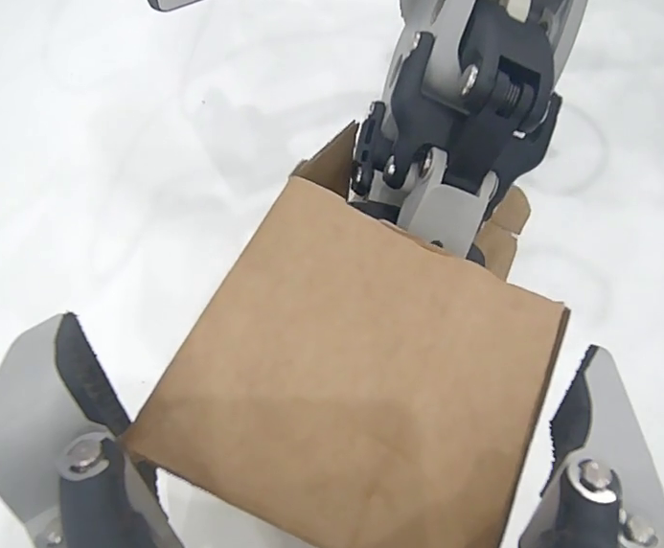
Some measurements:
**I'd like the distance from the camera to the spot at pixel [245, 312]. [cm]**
11

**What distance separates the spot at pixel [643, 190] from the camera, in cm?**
25

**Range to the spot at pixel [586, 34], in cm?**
31

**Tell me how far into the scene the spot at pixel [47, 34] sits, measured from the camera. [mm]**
260

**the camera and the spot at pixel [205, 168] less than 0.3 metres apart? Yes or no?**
yes

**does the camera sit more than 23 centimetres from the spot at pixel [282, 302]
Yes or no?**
no

